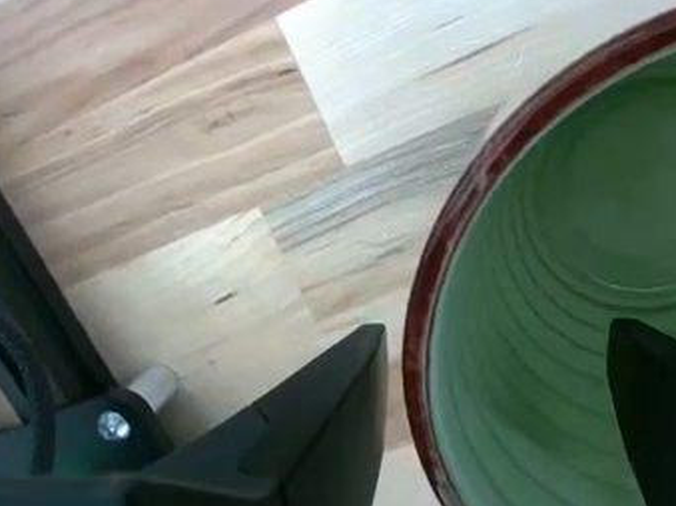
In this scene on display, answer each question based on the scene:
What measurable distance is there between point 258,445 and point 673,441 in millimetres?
52

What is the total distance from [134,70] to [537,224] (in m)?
0.118

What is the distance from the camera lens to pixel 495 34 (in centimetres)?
15.7

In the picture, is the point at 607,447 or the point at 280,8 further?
the point at 280,8

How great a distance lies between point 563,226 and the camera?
6.21 inches

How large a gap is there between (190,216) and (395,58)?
0.076 metres

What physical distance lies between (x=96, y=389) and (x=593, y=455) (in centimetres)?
16.0

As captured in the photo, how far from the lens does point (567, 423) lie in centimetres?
11.6

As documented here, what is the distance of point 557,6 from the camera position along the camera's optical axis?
0.494 feet

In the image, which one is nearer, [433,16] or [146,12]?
[433,16]

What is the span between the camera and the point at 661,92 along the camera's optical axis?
0.141 m

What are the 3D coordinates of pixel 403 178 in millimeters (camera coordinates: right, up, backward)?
(18, 20, -175)

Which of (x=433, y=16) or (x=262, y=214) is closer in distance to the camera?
(x=433, y=16)

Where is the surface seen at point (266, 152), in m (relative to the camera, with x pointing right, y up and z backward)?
(-0.019, 0.028, -0.184)

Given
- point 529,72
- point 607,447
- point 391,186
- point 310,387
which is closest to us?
point 310,387

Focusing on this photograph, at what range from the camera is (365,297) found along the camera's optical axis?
19.0 centimetres

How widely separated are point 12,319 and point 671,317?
185mm

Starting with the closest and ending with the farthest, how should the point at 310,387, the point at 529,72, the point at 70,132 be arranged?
1. the point at 310,387
2. the point at 529,72
3. the point at 70,132

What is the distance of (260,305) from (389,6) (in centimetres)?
9.4

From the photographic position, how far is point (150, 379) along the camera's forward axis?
0.212m

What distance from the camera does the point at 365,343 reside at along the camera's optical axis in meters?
0.097

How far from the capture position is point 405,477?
0.207 meters

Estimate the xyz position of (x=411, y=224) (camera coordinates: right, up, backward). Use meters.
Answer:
(0.021, 0.008, -0.179)
